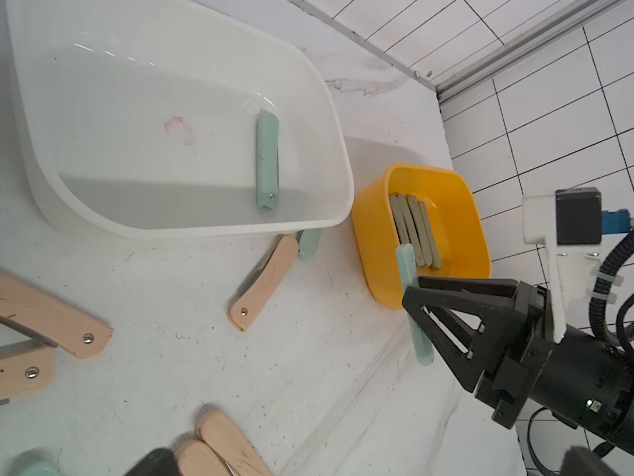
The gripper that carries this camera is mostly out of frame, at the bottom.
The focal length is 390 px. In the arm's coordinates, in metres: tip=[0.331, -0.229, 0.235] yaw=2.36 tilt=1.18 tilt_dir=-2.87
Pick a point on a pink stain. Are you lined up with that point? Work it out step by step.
Pink stain: pixel (175, 122)
Going straight down, the gripper lands at: (63, 459)
Gap right in the picture ≈ 0.009 m
Gap up in the picture ≈ 0.228 m
Picture right, in the arm's axes = (cos(yaw), sin(yaw)) = (cos(2.36), sin(2.36)) = (-0.710, 0.704)
Picture up, in the arm's axes = (-sin(yaw), cos(yaw)) = (-0.704, -0.710)
Move = gap right * picture right + gap up * picture up = 0.009 * (-0.710, 0.704) + 0.228 * (-0.704, -0.710) = (-0.167, -0.156) m
Goal = tip + move = (0.331, -0.229) + (-0.167, -0.156) = (0.164, -0.385) m
Distance to move = sqrt((-0.167)^2 + (-0.156)^2) = 0.229 m
Lined up (within 0.02 m)? 0.229 >= 0.02, so no
